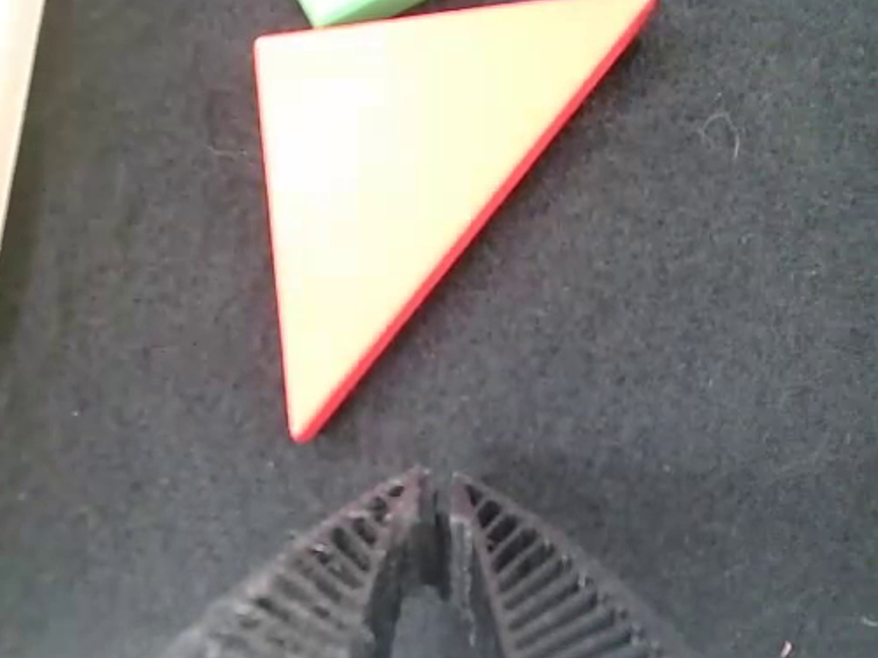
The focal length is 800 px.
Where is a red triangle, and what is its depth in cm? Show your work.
Location: (385, 167)
Endpoints: (257, 39), (485, 223)
Size in the image = √((485 − 257)² + (223 − 39)²) = 293 px
Real size ≈ 5.0 cm
Depth = focal length × real size / size in the image = 800 × 5.0 / 293 = 13.7 cm
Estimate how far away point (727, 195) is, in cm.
13.9
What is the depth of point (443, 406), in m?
0.139
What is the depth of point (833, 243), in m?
0.138
